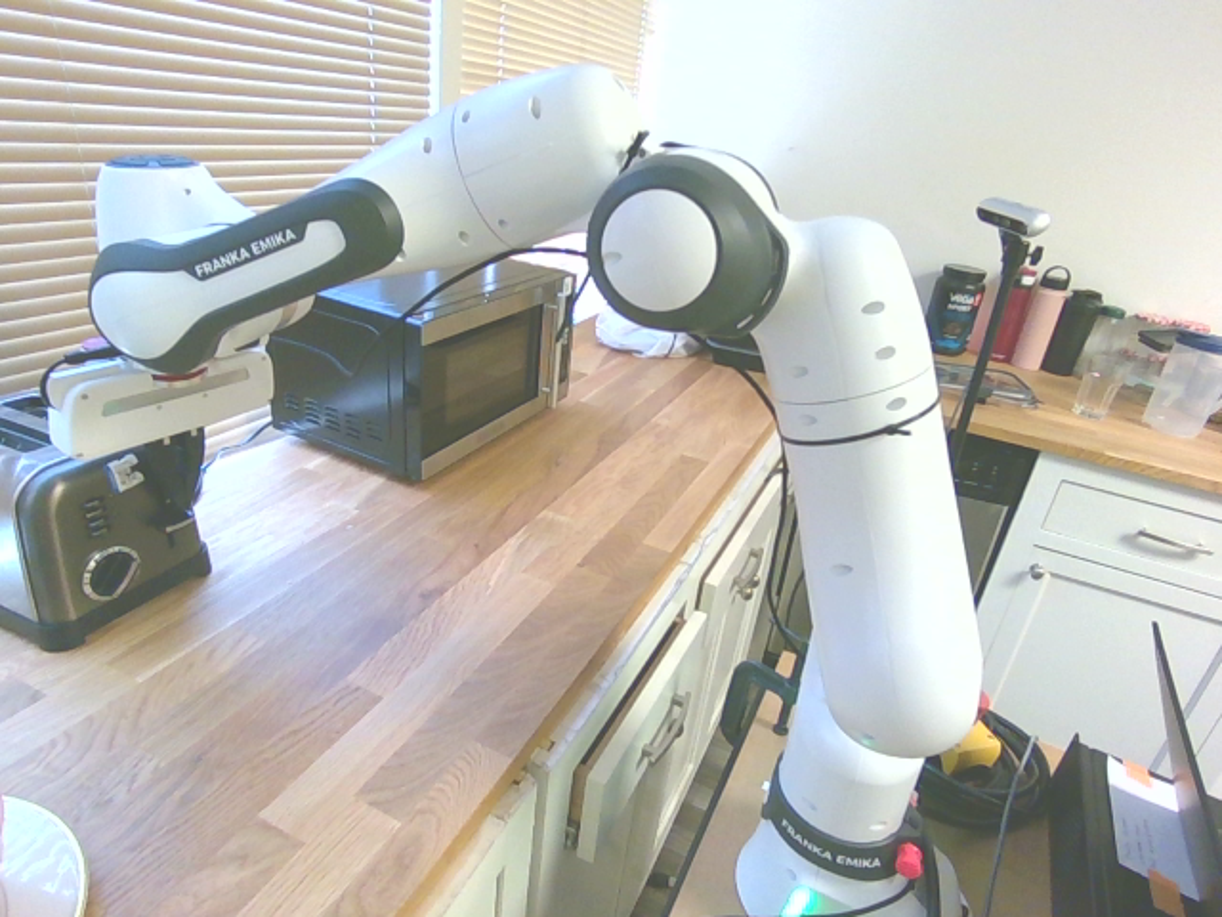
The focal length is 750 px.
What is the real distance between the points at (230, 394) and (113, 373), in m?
0.11
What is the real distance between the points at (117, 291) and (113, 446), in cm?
21.7
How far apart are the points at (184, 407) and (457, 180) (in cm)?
40.7
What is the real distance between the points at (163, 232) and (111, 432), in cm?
19.2
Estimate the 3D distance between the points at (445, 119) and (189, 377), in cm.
37.7
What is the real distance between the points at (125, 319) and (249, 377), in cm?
24.1
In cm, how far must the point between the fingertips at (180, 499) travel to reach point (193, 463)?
5.0
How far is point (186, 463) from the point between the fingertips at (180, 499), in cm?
5.2
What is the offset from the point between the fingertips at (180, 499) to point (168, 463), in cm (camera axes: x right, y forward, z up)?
1.4, -4.4, 3.8
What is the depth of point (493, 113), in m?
0.48
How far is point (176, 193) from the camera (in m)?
0.60
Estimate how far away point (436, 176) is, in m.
0.49
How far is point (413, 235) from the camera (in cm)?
50.6
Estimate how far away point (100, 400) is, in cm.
64.8
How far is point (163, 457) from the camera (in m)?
0.73
